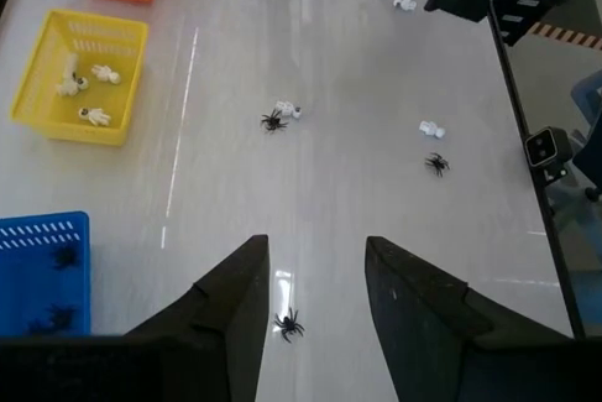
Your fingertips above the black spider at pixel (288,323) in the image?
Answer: Yes.
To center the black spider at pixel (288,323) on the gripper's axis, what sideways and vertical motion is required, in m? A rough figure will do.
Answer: 0.01 meters to the left and 0.23 meters down.
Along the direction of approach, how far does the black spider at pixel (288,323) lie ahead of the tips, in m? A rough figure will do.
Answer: 0.25 meters.
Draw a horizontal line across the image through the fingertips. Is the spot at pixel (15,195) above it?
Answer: Yes.
